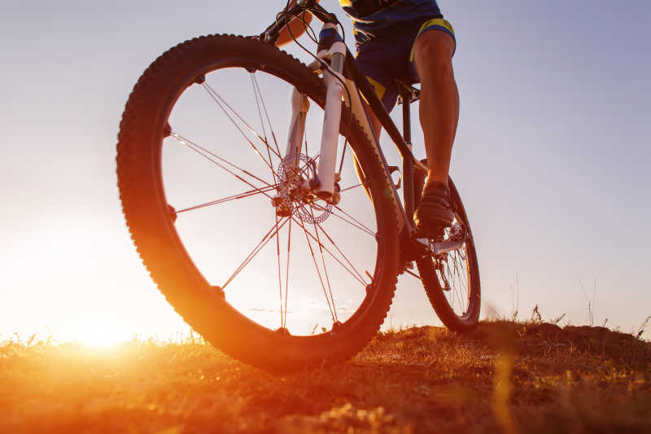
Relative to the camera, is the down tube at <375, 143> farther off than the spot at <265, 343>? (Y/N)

Y

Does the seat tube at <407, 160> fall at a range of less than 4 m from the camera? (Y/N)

Y

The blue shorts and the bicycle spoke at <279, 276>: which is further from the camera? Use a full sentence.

Between the blue shorts and the bicycle spoke at <279, 276>, the one lying at greater depth is the blue shorts.

